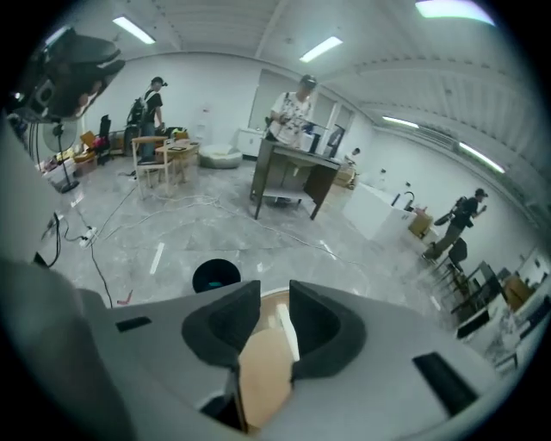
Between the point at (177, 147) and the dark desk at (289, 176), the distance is five feet.
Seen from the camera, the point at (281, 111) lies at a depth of four feet.
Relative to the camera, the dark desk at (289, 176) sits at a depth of five feet.
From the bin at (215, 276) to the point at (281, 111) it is five feet.
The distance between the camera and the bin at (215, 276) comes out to two feet.
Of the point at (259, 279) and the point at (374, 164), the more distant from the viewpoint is the point at (374, 164).
